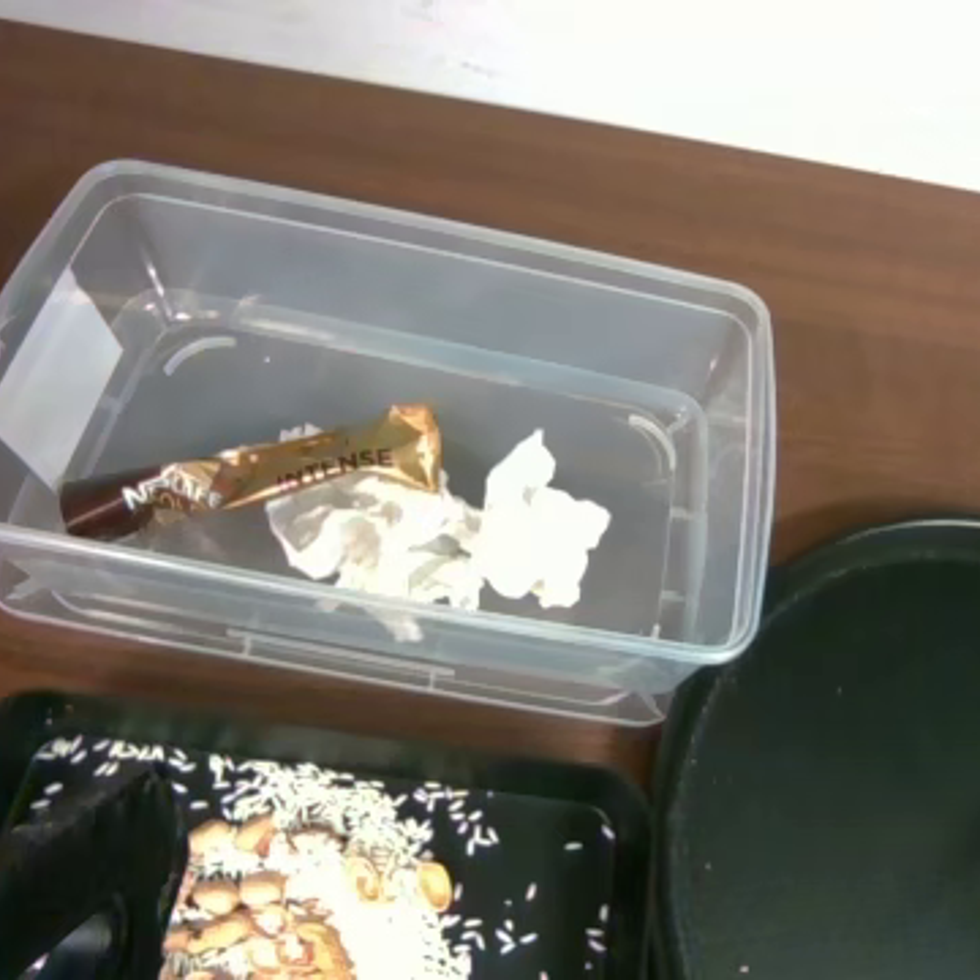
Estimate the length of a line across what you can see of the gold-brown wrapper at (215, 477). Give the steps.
True size ≈ 16.4 cm
Edge pixels: (62, 500), (439, 445)
Apparent size = √((439 − 62)² + (500 − 445)²) = 381 px
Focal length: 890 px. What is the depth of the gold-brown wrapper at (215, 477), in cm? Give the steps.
Depth = focal length × true size ÷ apparent size = 890 × 16.4 ÷ 381 = 38.3 cm
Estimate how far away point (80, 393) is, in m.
0.403
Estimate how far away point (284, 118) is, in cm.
56.4
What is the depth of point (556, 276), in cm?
42.5
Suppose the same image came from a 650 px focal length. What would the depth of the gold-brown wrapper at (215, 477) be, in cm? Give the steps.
Depth = focal length × true size ÷ apparent size = 650 × 16.4 ÷ 381 = 28.0 cm
